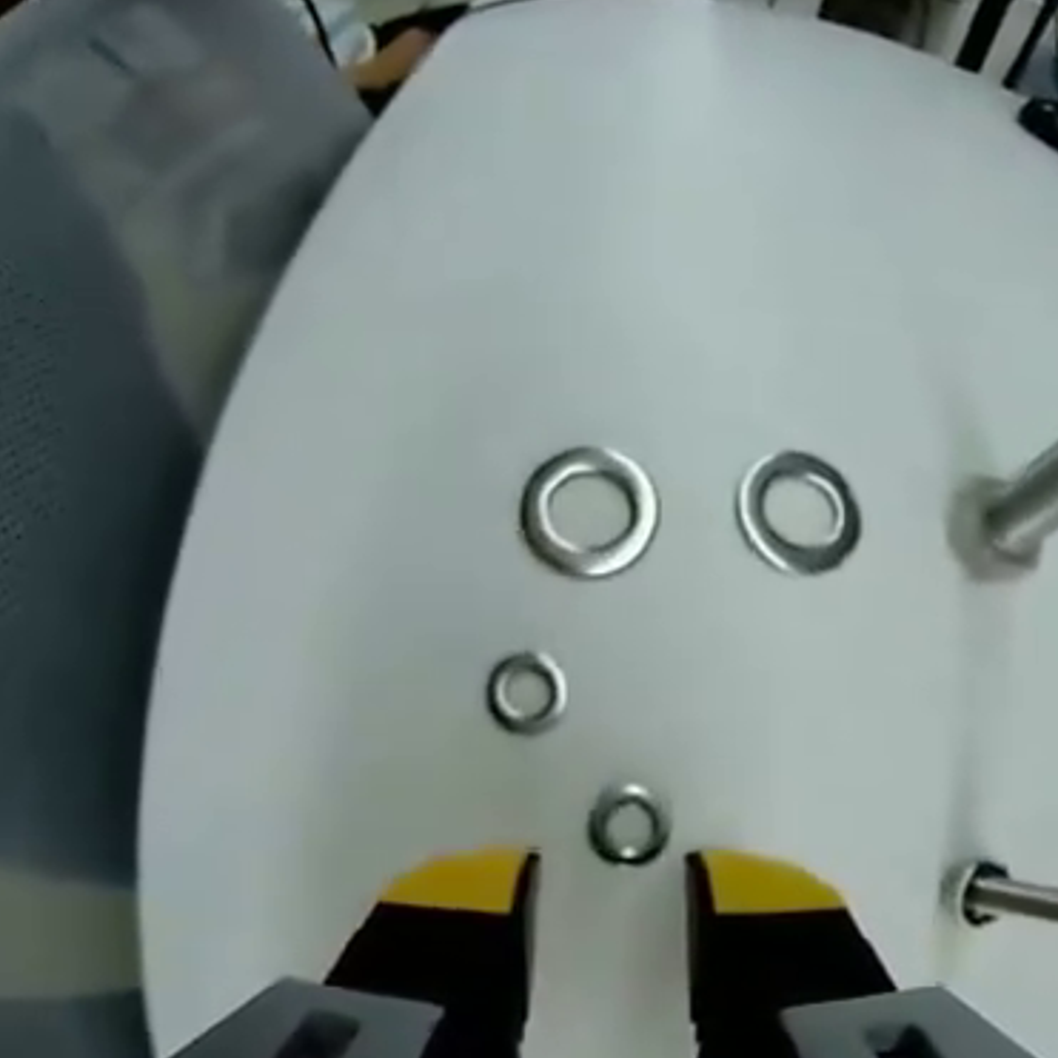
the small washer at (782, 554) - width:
35 mm
